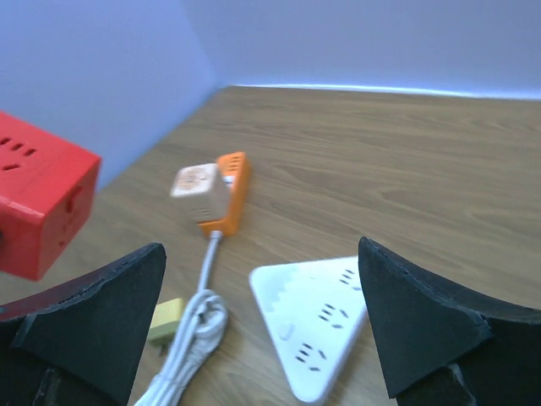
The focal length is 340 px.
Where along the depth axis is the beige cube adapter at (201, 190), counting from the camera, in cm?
The depth is 41.7 centimeters.
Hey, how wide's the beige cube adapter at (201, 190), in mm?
Approximately 72 millimeters.
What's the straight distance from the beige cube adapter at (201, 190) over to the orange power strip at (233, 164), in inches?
5.2 inches
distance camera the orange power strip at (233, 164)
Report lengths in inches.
Around 21.1 inches.
